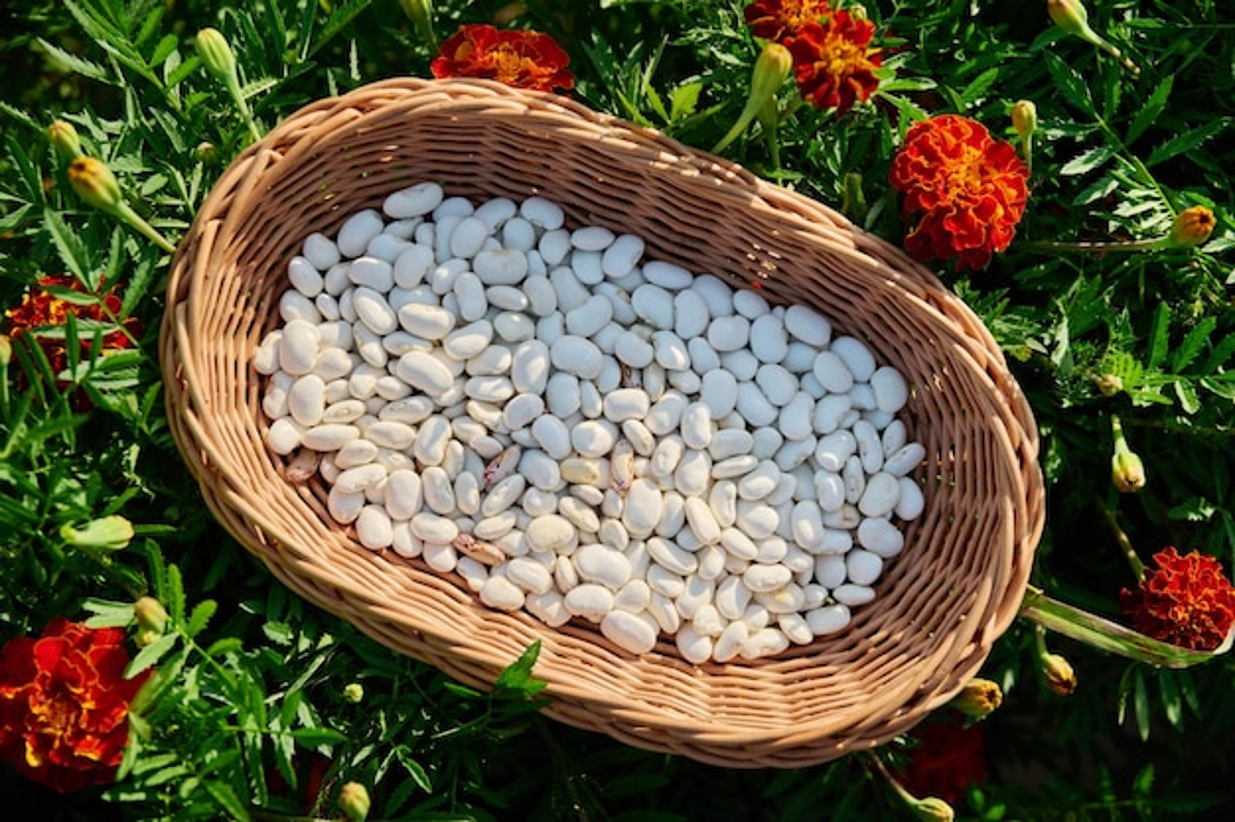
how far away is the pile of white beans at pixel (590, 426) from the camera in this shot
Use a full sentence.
Along the camera's viewing axis, the pile of white beans at pixel (590, 426) is 28.8 in out.
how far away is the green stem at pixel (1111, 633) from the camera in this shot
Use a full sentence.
Along the camera's viewing axis, the green stem at pixel (1111, 633) is 27.8 in out.
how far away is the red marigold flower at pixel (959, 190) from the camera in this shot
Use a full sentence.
Along the camera's viewing axis, the red marigold flower at pixel (959, 190) is 27.2 in out.
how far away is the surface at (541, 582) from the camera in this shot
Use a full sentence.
Along the camera's viewing axis, the surface at (541, 582) is 28.4 in out.
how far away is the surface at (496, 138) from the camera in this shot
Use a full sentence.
Along the camera's viewing axis, the surface at (496, 138) is 28.6 in out.
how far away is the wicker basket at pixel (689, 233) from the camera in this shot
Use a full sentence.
Along the camera's viewing axis, the wicker basket at pixel (689, 233) is 29.3 in out.
